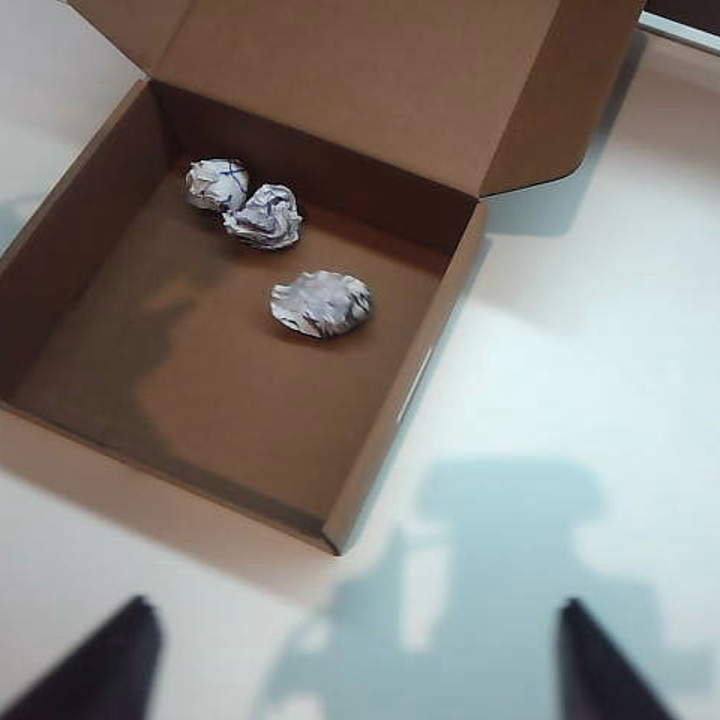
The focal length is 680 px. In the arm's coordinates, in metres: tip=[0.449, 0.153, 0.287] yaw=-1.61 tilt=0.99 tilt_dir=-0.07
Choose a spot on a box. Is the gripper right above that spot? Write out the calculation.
Box: pixel (404, 396)
Where the gripper would land: (381, 663)
Offset right in the image ≈ 0.006 m
Offset up in the image ≈ 0.111 m
Image right, in the arm's axes = (cos(yaw), sin(yaw)) = (cos(-1.61), sin(-1.61)) = (-0.039, -0.999)
Image up, in the arm's axes = (-sin(yaw), cos(yaw)) = (0.999, -0.039)
Move = offset right × image right + offset up × image up = 0.006 × (-0.039, -0.999) + 0.111 × (0.999, -0.039) = (0.111, -0.010) m
New position = tip + move = (0.449, 0.153) + (0.111, -0.010) = (0.560, 0.143) m
Length of the move = √(0.111² + (-0.010)²) = 0.111 m
Lined up (within 0.02 m)? 0.111 ≥ 0.02, so no
